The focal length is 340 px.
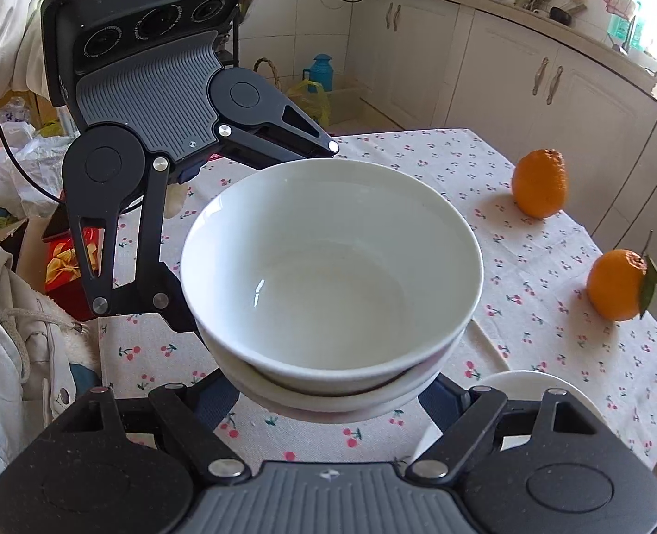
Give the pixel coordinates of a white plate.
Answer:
(539,387)

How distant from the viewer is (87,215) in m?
0.121

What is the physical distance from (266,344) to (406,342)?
5.4cm

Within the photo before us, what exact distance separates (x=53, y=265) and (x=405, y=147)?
1.971 feet

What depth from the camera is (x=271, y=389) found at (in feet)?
0.296

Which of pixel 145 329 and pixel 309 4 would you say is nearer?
pixel 145 329

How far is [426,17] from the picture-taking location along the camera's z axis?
1139 mm

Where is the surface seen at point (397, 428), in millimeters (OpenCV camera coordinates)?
(49, 111, 218)

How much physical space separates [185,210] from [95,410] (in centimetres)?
30.5

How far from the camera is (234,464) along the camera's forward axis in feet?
0.181

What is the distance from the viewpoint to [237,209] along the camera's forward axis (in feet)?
0.442

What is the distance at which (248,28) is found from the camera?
1.421 meters

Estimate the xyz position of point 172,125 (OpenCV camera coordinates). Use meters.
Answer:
(-0.077, -0.071, 0.148)

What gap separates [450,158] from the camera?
0.474 metres

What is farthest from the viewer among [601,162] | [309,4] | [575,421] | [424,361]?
[309,4]

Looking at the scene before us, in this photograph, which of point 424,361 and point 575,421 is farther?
point 424,361

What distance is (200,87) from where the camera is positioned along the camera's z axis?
0.516 ft

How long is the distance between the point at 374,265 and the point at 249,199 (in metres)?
0.061
